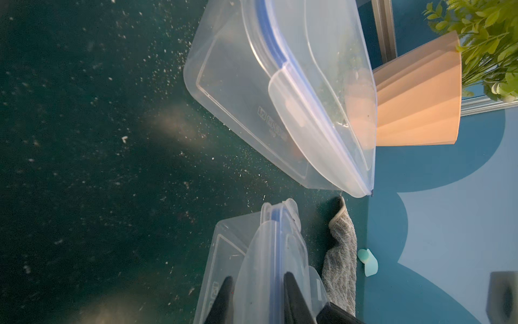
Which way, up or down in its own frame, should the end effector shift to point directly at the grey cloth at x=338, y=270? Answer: down
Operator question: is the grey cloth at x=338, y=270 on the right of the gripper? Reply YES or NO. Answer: YES
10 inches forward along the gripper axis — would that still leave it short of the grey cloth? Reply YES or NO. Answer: NO
